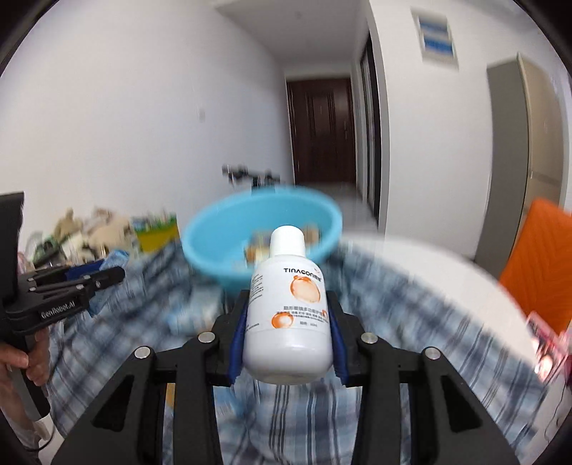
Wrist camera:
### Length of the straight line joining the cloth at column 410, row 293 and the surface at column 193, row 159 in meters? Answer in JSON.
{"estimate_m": 1.37}

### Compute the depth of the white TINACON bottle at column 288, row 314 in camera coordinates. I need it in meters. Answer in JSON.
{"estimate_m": 0.09}

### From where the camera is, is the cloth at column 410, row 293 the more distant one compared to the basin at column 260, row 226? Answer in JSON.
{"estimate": false}

